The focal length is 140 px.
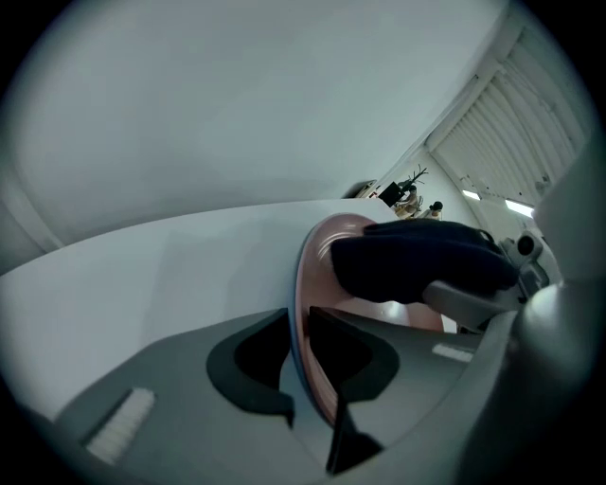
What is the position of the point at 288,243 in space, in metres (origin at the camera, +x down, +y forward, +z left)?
(0.004, 0.167, 0.013)

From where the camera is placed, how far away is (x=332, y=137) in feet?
0.987

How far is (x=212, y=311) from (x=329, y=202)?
0.267 m

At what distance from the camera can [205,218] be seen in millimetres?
128

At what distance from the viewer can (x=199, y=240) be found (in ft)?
0.380

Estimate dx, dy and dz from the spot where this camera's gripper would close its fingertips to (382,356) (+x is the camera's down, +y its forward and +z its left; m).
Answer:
(-0.007, -0.067, -0.025)

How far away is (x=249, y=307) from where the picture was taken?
10.9 centimetres

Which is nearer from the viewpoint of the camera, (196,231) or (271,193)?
(196,231)

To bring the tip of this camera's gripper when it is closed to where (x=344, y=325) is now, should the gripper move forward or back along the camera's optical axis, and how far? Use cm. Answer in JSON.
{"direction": "back", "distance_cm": 4.0}

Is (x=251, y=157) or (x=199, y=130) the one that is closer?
(x=199, y=130)

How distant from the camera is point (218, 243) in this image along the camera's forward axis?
4.90 inches

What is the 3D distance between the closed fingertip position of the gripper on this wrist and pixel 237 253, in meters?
0.081

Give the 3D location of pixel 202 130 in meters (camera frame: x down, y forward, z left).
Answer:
(-0.131, 0.123, 0.115)

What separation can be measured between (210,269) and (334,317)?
0.104 meters

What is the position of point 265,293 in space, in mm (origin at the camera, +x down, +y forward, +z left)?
(47, 122, 31)

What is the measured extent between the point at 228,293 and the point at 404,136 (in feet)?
3.728

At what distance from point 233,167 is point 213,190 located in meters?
0.053

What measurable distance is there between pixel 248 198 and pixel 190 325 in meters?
0.272

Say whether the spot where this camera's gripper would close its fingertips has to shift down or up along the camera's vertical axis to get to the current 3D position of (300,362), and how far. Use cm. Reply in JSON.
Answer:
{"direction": "down", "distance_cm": 2.2}

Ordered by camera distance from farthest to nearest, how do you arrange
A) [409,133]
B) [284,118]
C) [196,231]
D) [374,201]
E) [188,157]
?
[409,133]
[374,201]
[284,118]
[188,157]
[196,231]

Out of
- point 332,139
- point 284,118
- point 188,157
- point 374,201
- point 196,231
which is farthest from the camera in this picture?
point 374,201

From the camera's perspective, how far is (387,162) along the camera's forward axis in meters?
0.930

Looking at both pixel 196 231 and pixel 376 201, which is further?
pixel 376 201

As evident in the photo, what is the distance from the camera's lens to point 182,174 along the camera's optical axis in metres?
0.150

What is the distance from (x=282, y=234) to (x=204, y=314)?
11.5 centimetres

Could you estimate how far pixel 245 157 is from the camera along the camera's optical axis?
205 mm

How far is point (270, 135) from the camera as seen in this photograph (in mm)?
198
